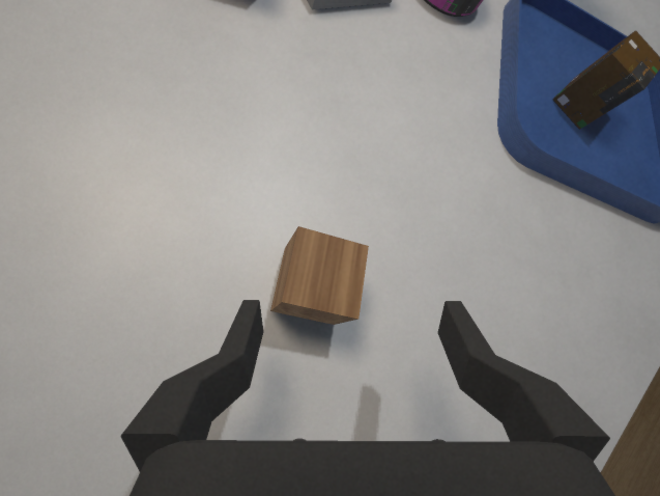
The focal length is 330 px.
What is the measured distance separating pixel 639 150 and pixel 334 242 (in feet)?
1.322

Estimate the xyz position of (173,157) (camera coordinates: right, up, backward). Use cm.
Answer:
(-9.8, 5.7, -20.4)

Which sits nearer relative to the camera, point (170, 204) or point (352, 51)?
point (170, 204)

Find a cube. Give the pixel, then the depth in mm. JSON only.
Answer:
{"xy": [320, 277], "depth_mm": 168}

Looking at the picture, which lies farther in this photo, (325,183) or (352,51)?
(352,51)

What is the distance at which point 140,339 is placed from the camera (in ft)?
0.562

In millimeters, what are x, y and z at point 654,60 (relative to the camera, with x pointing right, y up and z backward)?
(304, 175, -307)

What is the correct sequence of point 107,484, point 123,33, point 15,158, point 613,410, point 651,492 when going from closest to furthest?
point 107,484 < point 15,158 < point 123,33 < point 613,410 < point 651,492

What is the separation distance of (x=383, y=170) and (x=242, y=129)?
0.351 ft

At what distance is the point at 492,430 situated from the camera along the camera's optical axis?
21.7cm

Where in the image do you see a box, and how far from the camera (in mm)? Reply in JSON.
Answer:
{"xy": [609, 81], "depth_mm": 300}

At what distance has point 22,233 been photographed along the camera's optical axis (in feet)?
0.554

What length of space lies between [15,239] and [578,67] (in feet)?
1.740

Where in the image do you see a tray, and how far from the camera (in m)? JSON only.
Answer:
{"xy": [592, 146], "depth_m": 0.338}

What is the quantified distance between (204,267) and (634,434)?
1.525m

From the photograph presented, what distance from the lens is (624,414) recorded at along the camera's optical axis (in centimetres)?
25.4

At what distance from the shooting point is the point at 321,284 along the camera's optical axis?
0.167m

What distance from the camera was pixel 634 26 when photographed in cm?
45.6

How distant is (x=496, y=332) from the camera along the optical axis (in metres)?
0.240

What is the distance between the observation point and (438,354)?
221mm
